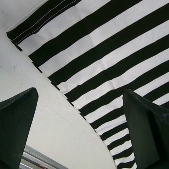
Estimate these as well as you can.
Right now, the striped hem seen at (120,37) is 9.6 centimetres from the gripper tips.
